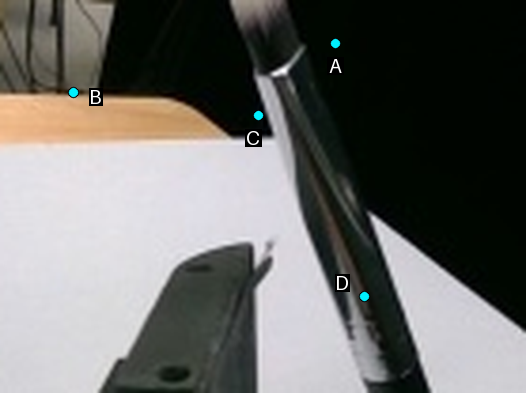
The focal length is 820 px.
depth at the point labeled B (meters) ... 1.979
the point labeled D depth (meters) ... 0.091
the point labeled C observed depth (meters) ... 1.685
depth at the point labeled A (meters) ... 1.508
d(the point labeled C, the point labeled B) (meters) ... 0.530
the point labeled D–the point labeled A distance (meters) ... 1.451
